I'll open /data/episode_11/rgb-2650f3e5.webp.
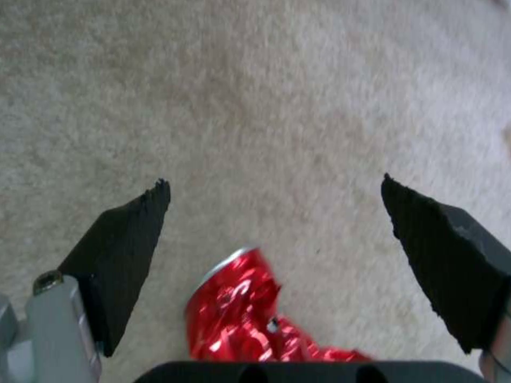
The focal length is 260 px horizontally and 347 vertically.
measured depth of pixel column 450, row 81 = 42.5 cm
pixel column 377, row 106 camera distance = 33.0 cm
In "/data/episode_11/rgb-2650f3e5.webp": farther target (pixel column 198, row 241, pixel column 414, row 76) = pixel column 414, row 76
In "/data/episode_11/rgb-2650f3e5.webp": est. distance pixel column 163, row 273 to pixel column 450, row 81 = 49.0 cm
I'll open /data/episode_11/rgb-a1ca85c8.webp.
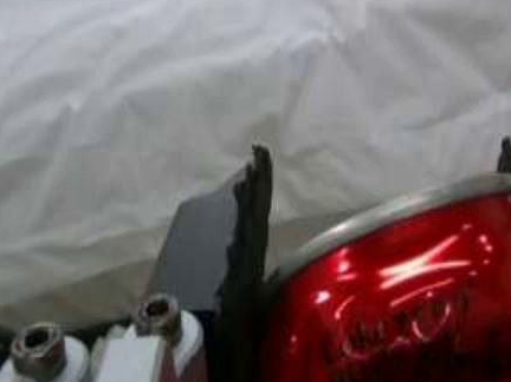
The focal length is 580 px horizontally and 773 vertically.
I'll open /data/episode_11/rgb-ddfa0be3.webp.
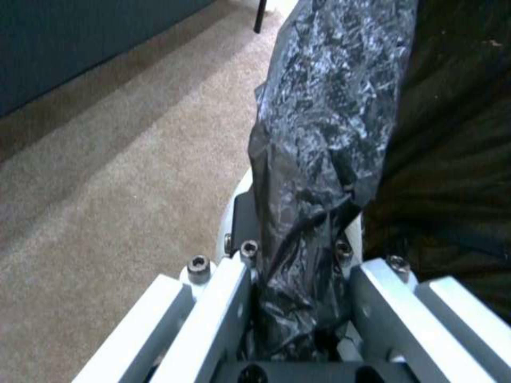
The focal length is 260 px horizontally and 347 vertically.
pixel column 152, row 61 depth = 72.2 cm
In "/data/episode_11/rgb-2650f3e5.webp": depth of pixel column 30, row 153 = 16.2 cm
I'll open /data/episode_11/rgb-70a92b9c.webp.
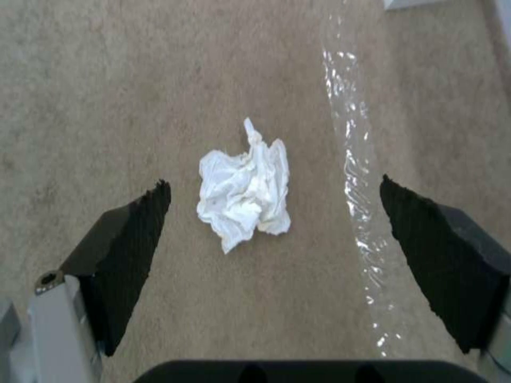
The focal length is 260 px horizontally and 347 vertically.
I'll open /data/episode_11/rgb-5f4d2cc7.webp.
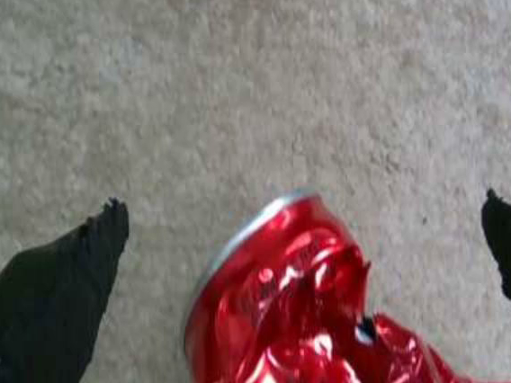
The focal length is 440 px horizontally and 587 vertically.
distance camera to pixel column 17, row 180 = 15.1 cm
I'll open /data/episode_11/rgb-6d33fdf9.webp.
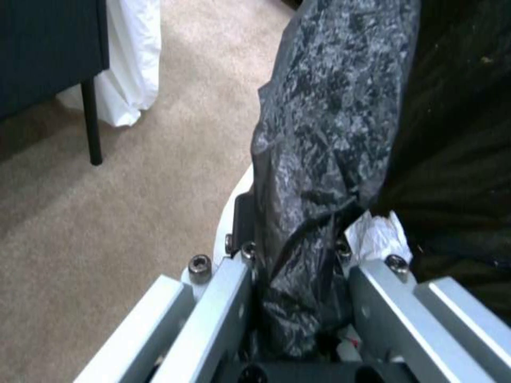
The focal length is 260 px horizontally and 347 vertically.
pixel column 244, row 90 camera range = 98.0 cm
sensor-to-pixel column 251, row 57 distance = 113.9 cm
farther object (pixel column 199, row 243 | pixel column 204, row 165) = pixel column 204, row 165
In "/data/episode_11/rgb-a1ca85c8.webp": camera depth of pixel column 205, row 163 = 54.0 cm
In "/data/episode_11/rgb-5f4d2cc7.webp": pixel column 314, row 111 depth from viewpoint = 19.8 cm
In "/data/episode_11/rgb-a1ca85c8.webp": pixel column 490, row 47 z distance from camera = 50.3 cm
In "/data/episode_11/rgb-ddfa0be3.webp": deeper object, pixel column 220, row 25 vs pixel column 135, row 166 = pixel column 220, row 25
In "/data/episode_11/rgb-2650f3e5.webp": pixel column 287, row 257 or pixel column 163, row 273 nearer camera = pixel column 163, row 273
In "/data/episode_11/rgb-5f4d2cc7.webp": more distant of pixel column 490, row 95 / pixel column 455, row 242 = pixel column 490, row 95
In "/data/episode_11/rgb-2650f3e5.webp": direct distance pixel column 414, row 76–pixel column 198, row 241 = 37.6 cm
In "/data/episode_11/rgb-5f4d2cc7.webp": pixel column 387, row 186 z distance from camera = 19.5 cm
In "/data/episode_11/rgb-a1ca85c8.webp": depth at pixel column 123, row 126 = 55.6 cm
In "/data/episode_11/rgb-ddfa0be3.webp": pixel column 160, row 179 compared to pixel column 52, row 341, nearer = pixel column 52, row 341
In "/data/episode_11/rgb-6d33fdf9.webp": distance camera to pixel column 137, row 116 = 67.7 cm
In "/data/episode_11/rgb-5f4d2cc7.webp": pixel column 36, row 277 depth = 8.4 cm
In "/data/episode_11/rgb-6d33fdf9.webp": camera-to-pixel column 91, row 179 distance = 58.6 cm
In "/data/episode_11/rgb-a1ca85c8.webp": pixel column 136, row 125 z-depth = 55.4 cm
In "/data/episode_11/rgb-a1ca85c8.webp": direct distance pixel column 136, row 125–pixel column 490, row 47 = 33.0 cm
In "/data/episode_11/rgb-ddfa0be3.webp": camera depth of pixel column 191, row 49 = 80.2 cm
